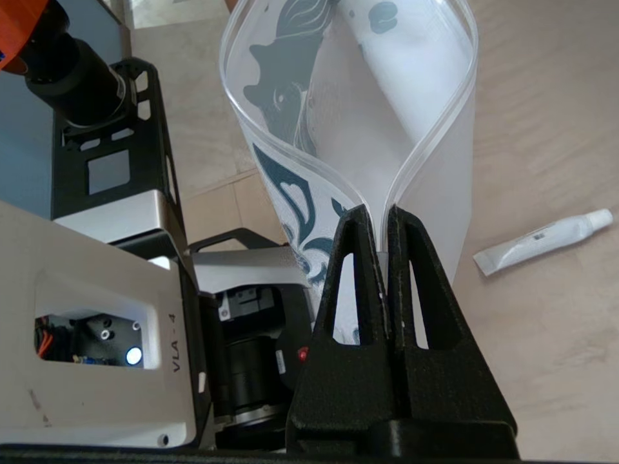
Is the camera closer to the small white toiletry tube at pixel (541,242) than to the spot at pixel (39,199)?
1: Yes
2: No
1: Yes

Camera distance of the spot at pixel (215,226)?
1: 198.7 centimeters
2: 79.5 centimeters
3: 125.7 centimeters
3: 125.7 centimeters

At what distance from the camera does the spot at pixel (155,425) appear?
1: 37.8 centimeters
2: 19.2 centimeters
1: 37.8 centimeters

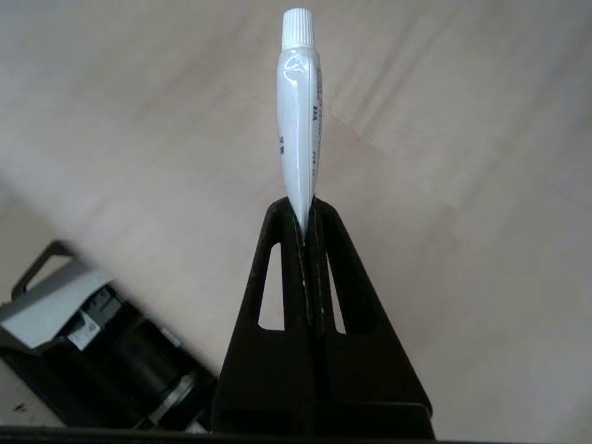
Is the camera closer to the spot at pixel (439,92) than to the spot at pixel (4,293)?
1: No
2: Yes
2: Yes

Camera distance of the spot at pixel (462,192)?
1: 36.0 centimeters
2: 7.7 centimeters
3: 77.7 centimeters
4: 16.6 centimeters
4: 16.6 centimeters

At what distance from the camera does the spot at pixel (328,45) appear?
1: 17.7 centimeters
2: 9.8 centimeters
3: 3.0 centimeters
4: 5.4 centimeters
1: 17.7 centimeters

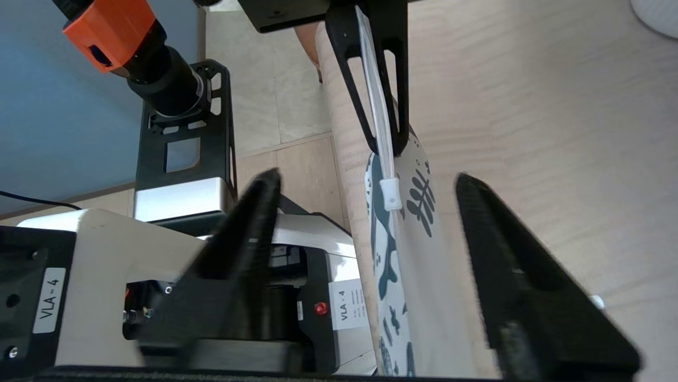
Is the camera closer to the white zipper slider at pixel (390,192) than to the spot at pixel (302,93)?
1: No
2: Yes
2: Yes

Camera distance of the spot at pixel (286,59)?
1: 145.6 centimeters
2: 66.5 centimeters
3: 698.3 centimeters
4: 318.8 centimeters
1: 145.6 centimeters

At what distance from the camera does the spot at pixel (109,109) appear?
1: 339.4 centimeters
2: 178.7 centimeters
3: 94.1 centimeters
3: 94.1 centimeters

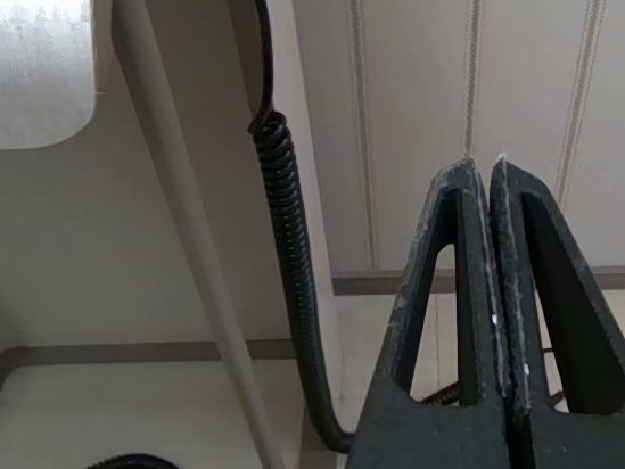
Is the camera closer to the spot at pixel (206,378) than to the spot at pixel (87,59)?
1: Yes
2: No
2: No

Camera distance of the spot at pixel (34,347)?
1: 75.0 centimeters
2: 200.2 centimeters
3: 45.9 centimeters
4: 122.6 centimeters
4: 122.6 centimeters

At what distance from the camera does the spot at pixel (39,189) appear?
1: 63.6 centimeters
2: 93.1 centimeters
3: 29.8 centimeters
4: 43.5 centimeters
2: 93.1 centimeters

